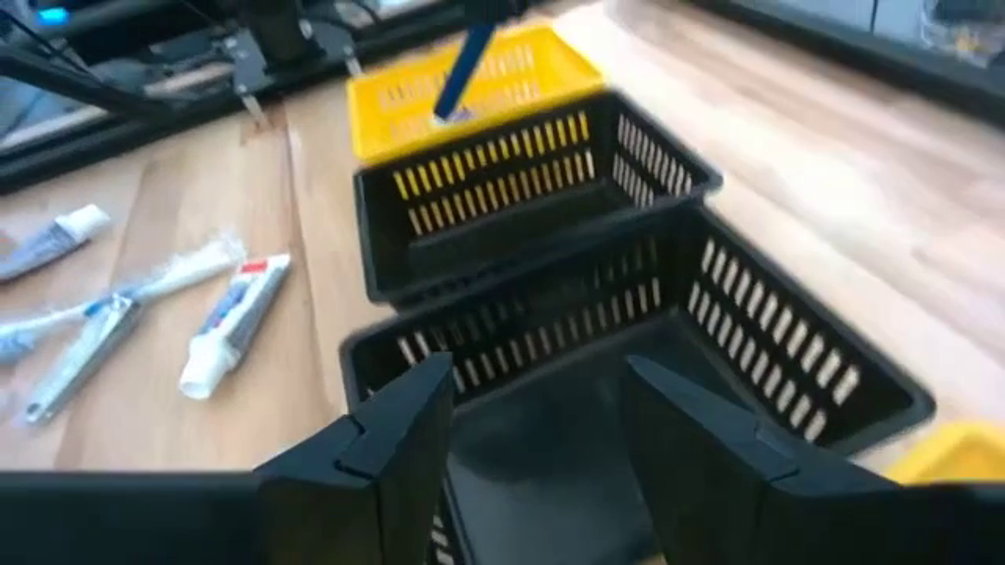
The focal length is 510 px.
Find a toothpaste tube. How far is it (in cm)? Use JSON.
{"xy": [217, 346], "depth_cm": 25.9}
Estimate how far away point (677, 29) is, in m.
0.45
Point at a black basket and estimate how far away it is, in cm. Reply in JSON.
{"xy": [468, 203], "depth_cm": 30.3}
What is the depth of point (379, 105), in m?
0.36
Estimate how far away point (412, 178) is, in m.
0.29
